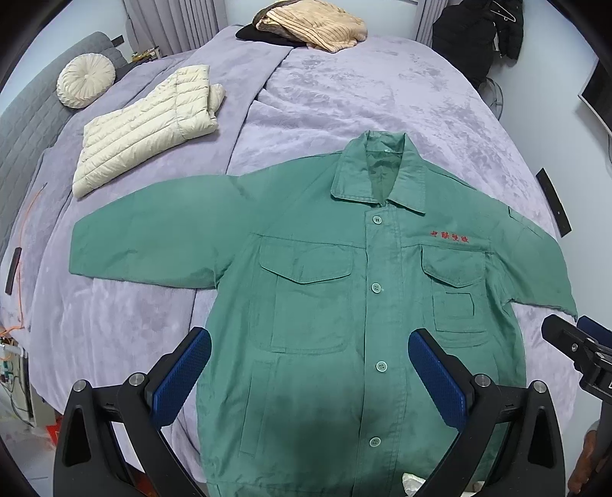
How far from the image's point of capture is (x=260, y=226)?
1.165 feet

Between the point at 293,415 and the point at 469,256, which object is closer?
the point at 293,415

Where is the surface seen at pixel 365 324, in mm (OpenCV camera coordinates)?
(77, 85, 303)

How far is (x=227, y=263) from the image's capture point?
1.075 ft

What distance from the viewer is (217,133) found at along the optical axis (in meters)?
0.432

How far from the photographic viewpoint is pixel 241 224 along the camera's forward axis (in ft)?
1.162

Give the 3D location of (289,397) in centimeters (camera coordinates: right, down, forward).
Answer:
(-2.3, 17.0, 26.0)

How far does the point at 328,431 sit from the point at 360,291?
0.641 ft

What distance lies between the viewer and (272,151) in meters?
0.426

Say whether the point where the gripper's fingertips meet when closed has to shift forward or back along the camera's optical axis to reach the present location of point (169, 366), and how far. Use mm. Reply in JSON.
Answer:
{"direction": "back", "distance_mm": 54}

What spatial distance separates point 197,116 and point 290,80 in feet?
1.146

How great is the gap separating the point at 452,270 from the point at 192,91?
61.3 cm

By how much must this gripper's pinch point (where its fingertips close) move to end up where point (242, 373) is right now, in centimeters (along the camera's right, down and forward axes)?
(-8.3, 11.0, 14.1)

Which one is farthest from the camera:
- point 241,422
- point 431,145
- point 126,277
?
point 431,145

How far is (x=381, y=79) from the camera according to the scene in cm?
56.9

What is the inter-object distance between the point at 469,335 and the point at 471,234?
0.176m

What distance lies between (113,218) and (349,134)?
0.514 meters

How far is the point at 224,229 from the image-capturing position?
0.349 metres

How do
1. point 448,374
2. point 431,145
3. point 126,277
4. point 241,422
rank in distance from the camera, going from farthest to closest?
point 431,145
point 126,277
point 241,422
point 448,374

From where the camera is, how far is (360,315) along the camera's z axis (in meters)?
0.308

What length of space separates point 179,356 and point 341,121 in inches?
19.92

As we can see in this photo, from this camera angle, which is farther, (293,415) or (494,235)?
(494,235)

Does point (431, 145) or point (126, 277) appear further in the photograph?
point (431, 145)

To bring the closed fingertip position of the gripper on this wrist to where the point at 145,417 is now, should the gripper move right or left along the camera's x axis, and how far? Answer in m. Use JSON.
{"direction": "left", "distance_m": 0.050}

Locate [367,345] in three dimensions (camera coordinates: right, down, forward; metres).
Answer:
(0.077, 0.110, 0.289)

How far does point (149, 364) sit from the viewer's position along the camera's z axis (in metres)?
0.266

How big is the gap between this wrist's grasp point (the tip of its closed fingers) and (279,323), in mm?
184
